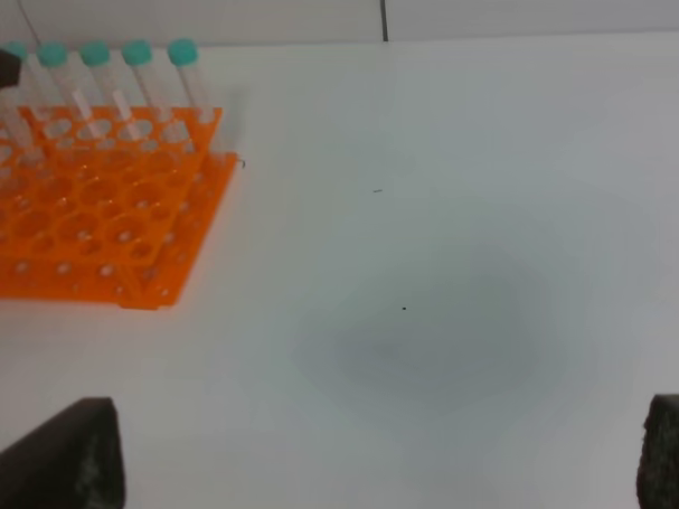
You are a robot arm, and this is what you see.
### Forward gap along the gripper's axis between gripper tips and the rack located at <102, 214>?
About 379 mm, forward only.

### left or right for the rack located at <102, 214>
Confirmed: left.

